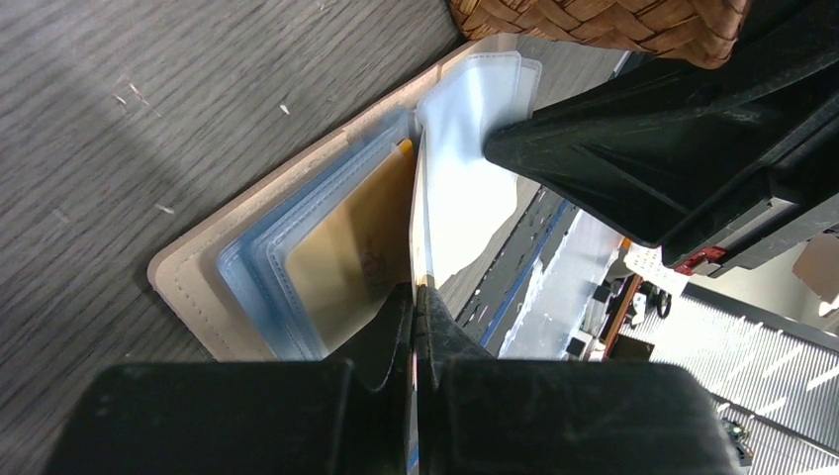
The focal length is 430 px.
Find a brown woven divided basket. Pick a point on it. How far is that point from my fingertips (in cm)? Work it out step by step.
Where the fingertips would meet: pixel (410, 291), depth: about 14.9 cm
Brown woven divided basket: pixel (668, 29), depth: about 10.4 cm
Ahead = object depth - fingertip depth = 10.4 - 14.9 = -4.5 cm
Right of the fingertips: about 6.4 cm
Down from the fingertips: about -7.0 cm
Total distance = sqrt(ahead^2 + right^2 + down^2) = sqrt((-4.5)^2 + 6.4^2 + (-7.0)^2) = 10.5 cm
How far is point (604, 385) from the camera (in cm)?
3.3
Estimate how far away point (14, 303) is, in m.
0.071
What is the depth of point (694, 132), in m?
0.139
